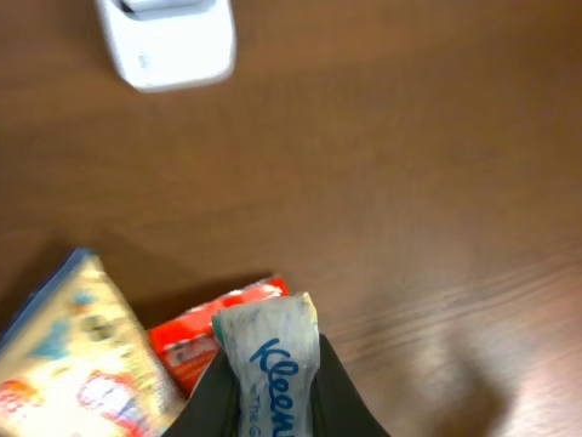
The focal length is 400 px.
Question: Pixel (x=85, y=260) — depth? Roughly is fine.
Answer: 0.29 meters

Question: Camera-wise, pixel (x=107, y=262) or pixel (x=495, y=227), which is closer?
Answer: pixel (x=107, y=262)

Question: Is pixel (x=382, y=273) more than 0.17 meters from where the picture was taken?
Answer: yes

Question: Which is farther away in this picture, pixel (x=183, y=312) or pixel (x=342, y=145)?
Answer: pixel (x=342, y=145)

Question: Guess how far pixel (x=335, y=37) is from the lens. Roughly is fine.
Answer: 0.39 meters

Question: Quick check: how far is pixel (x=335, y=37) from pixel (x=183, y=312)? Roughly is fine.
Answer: 0.30 meters

